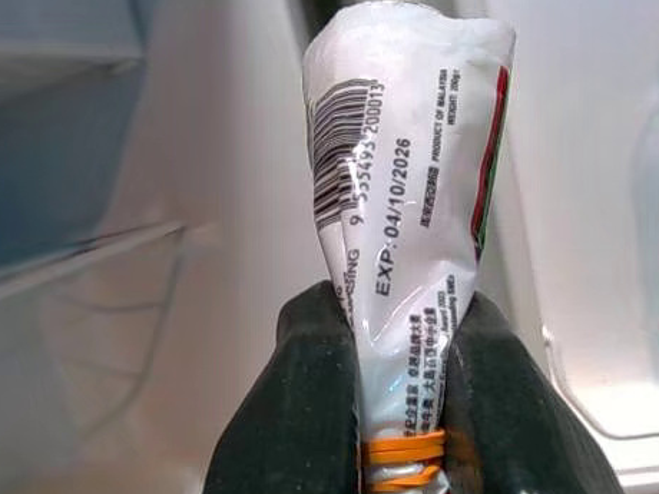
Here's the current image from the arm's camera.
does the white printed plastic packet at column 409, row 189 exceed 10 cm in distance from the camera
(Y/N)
N
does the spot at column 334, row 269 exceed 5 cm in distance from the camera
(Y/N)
Y
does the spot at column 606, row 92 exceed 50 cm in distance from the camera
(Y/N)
N
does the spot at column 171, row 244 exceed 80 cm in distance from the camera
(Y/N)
N
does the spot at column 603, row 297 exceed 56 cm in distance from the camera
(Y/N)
N
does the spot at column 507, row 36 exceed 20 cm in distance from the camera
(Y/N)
N
